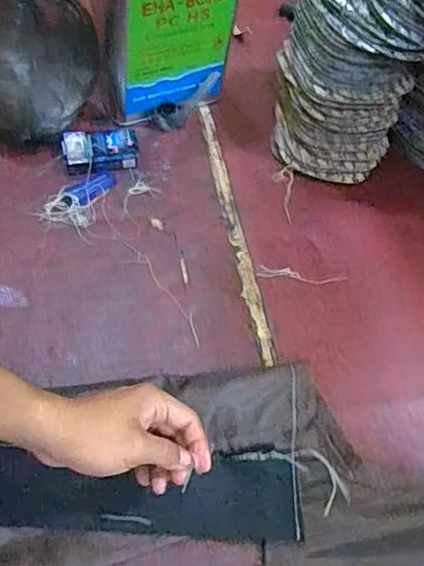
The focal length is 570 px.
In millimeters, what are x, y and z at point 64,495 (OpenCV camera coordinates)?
(-134, 189, 505)

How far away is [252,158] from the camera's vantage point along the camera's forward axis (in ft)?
2.555

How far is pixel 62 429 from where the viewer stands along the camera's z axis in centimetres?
39.3

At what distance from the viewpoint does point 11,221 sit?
66.6 cm

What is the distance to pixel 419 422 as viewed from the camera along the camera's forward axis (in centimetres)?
61.0

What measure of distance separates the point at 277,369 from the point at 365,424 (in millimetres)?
106

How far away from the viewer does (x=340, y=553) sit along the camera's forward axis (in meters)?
0.517

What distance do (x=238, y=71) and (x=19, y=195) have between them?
1.329 ft

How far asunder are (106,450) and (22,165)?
1.514 ft

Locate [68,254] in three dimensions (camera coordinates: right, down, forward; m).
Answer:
(-0.172, -0.034, 0.659)

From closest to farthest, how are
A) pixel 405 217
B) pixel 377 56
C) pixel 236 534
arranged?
pixel 236 534 < pixel 377 56 < pixel 405 217

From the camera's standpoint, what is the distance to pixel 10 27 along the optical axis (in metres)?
0.653

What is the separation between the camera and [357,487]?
1.772ft

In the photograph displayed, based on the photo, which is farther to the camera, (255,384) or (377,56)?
(377,56)

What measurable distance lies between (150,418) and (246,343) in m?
0.213

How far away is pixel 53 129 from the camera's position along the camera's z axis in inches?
28.96

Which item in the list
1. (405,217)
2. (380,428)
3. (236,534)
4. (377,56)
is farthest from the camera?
(405,217)

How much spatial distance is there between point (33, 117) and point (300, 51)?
13.82 inches

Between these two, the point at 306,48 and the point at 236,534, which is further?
the point at 306,48

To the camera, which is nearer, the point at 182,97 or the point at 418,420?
the point at 418,420

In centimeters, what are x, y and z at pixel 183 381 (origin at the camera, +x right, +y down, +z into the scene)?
(-3.1, 9.6, 56.7)

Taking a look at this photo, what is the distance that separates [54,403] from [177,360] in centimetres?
22.0

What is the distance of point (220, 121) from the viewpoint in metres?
0.836
